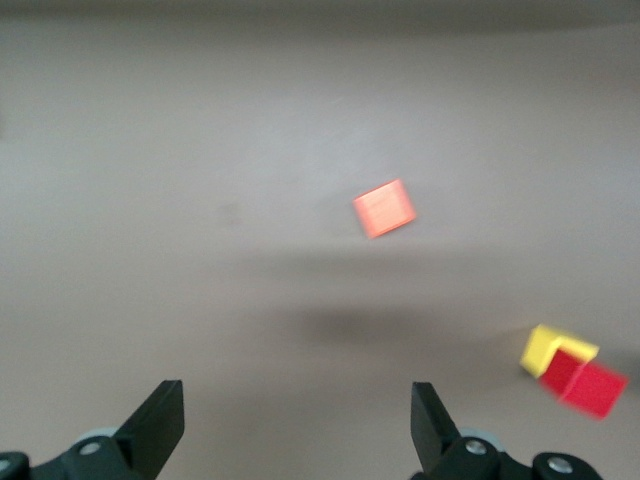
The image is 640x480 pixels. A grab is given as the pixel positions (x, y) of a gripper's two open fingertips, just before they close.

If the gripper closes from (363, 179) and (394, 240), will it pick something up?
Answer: Yes

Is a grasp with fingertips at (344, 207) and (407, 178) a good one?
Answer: Yes

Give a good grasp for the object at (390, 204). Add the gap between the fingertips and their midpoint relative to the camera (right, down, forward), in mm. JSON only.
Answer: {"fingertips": [[355, 221], [410, 195]], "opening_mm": 74, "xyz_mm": [73, -44, 476]}

